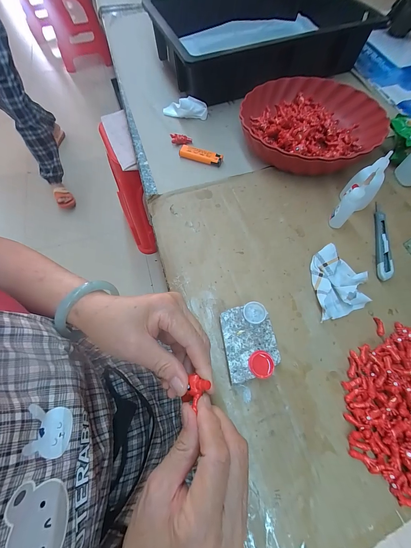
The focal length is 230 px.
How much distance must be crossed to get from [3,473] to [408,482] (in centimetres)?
33.9

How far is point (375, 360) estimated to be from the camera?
261 mm

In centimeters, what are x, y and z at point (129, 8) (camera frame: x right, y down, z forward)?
(-24.5, -85.9, 72.9)

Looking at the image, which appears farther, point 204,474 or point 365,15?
point 365,15

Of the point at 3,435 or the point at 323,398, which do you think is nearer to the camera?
the point at 3,435

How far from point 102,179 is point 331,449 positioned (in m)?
2.200

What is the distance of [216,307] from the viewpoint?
11.78 inches

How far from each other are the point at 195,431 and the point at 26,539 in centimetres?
11.0

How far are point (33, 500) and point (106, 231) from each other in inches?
96.35

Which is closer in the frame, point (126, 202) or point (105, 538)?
point (105, 538)

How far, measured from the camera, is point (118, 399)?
0.299 meters

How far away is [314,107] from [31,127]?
1.330 meters

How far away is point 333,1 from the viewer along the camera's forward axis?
0.635 meters

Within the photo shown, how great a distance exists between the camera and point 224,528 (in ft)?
0.432

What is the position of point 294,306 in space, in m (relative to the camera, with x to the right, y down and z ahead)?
(0.118, 0.044, 0.299)

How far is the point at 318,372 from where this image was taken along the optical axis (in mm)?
266

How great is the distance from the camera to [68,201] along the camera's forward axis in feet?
4.281

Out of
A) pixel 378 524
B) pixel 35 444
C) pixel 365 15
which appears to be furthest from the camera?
pixel 365 15

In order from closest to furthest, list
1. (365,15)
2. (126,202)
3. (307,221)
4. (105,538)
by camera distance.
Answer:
(105,538), (307,221), (365,15), (126,202)

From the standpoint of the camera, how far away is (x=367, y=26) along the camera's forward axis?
0.496 m

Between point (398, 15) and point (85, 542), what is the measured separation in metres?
1.182

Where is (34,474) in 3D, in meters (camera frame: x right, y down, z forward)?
(-0.109, 0.127, 0.143)

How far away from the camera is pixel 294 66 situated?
53.9cm
